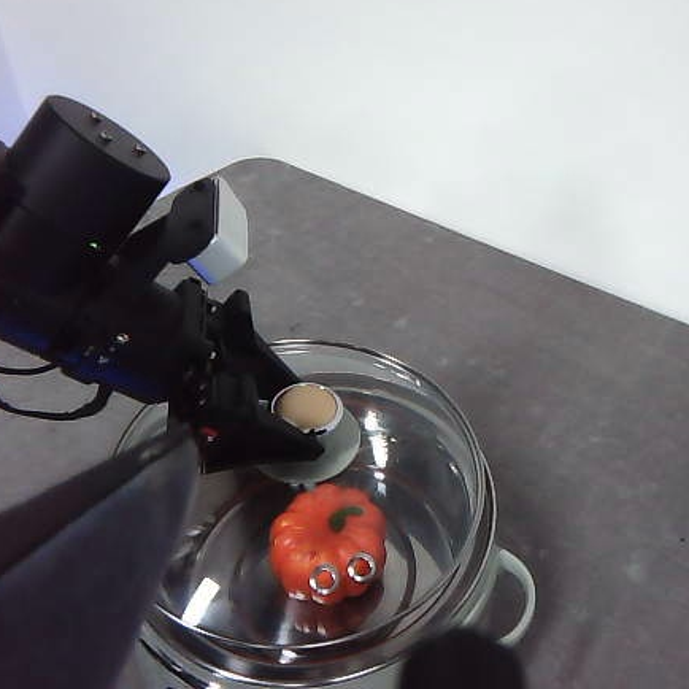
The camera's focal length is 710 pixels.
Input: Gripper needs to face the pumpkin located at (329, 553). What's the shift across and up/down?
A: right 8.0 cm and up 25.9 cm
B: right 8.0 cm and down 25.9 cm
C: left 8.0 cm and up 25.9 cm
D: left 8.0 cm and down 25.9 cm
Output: D
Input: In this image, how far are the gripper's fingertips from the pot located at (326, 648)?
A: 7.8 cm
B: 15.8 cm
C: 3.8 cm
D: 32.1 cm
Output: D
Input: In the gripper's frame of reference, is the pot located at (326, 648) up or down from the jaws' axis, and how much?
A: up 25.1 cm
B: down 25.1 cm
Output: B
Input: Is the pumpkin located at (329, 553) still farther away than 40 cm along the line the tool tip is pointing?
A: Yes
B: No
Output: B
